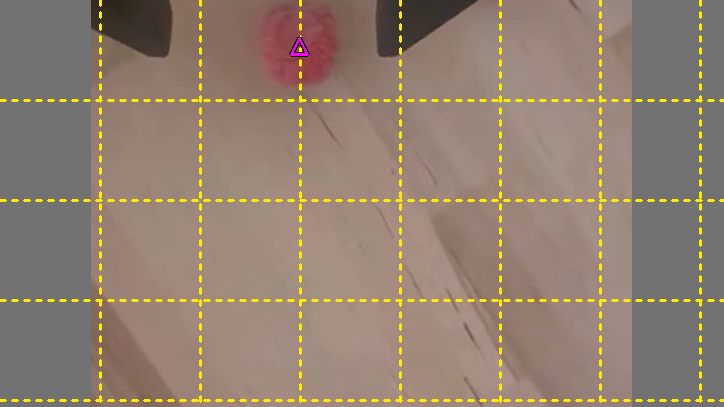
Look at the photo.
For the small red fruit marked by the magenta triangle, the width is 26mm.
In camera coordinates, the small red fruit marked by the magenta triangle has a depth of 176mm.
